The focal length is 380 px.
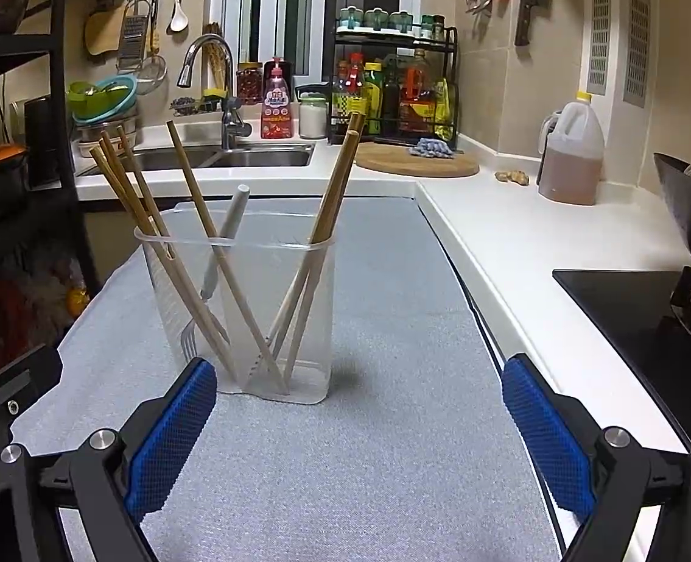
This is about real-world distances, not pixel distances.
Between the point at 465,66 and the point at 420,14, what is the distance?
0.310 metres

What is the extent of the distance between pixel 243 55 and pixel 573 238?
4.239 ft

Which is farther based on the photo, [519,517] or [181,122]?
[181,122]

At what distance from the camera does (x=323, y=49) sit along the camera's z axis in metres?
1.177

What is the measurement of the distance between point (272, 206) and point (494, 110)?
60.1 centimetres

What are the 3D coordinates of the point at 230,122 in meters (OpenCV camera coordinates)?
(-0.368, -0.494, 1.066)

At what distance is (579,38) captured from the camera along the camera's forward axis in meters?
0.654

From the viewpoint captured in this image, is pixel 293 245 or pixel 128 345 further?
pixel 128 345

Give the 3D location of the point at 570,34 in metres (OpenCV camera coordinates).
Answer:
(0.560, -0.606, 0.651)

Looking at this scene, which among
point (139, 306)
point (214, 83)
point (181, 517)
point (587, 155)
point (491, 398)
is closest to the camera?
point (181, 517)

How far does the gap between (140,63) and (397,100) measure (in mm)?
964

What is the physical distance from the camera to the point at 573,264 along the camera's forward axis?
44.4 cm

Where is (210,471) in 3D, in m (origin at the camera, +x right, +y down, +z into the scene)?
(-0.104, 0.146, 0.246)

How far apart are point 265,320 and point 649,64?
3.252 feet

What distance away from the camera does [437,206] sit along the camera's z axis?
618mm

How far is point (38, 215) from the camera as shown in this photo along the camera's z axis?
0.604 metres

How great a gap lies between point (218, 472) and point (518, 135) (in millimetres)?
913

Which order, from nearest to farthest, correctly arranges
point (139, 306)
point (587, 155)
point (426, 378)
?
point (426, 378) < point (139, 306) < point (587, 155)

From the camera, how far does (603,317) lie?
32.9cm

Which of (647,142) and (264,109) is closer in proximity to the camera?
(647,142)

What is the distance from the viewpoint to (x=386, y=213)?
2.267 feet

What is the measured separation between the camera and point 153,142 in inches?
47.31

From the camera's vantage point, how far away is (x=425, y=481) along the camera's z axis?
0.245m
